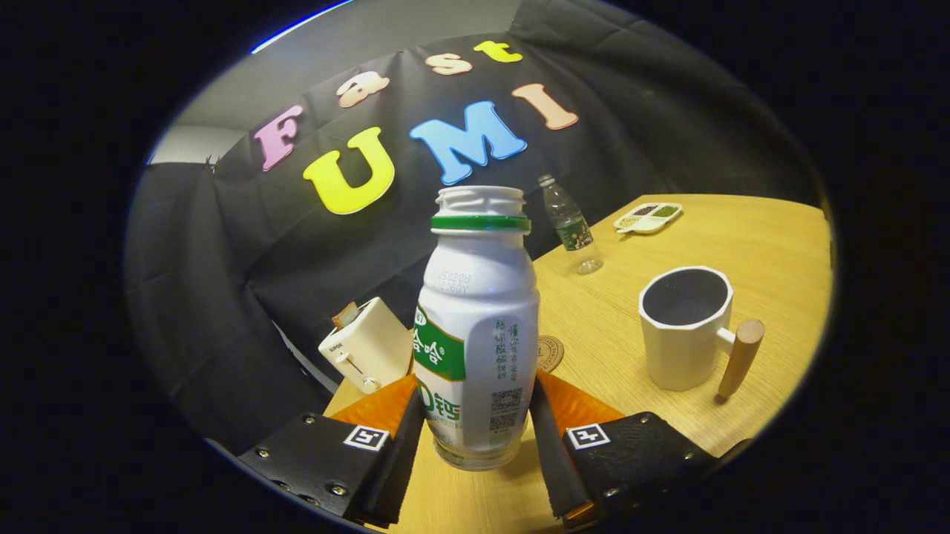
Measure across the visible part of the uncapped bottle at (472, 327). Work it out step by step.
True size ≈ 4.7 cm
Edges: (416, 326), (537, 330)
Size in pixels = √((537 − 416)² + (330 − 326)²) = 121 px
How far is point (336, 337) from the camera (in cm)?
31.1
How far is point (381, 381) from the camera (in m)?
0.335
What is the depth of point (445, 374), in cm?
8.3
